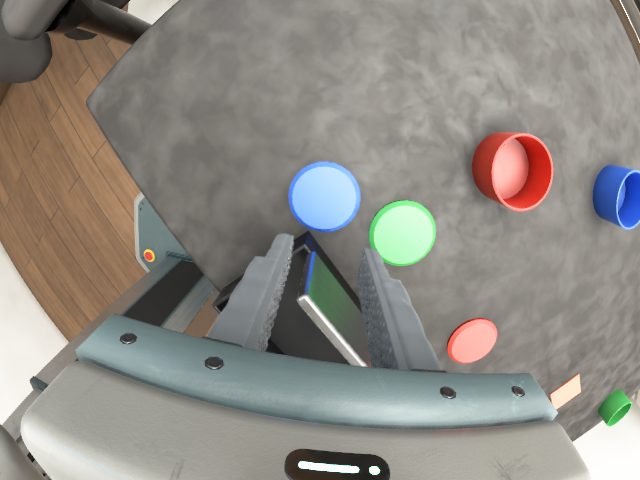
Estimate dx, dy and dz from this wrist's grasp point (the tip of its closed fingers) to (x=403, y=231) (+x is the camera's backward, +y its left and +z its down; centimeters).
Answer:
(-16.7, -9.8, -2.2)

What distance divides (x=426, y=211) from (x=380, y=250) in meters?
0.075

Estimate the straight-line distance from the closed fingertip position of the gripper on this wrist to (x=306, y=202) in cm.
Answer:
17.2

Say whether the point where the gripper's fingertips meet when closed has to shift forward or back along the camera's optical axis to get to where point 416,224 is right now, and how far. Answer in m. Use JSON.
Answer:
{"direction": "forward", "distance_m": 0.163}

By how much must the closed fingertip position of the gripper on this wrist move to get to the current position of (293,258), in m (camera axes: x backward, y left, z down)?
(-0.192, 0.038, 0.012)

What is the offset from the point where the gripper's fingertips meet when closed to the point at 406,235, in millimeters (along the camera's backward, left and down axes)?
(-168, -103, -18)

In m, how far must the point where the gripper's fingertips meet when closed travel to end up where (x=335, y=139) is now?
0.195

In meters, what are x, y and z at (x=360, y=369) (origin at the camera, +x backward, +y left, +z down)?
(-0.075, -0.010, 0.033)

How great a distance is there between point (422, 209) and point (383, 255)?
0.246ft

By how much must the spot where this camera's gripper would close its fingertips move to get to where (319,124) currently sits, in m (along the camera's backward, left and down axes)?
(-0.140, 0.004, -0.146)

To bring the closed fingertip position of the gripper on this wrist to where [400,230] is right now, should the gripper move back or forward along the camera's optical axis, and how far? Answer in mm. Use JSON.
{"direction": "forward", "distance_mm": 167}

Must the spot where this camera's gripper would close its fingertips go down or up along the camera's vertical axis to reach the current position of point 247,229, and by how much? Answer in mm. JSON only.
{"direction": "up", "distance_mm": 25}

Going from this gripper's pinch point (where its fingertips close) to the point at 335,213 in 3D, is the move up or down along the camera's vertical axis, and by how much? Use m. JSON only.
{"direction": "up", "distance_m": 0.044}

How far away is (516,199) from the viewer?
34.4 centimetres

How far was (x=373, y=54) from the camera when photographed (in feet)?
1.039

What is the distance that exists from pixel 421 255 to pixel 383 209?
7.8 centimetres

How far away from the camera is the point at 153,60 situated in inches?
12.76

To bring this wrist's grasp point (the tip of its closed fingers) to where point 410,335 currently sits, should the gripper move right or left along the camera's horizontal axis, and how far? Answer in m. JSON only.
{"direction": "right", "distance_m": 0.030}

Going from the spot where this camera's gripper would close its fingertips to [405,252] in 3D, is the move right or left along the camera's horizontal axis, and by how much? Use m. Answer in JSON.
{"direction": "right", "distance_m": 0.103}

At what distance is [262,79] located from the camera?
33.2cm
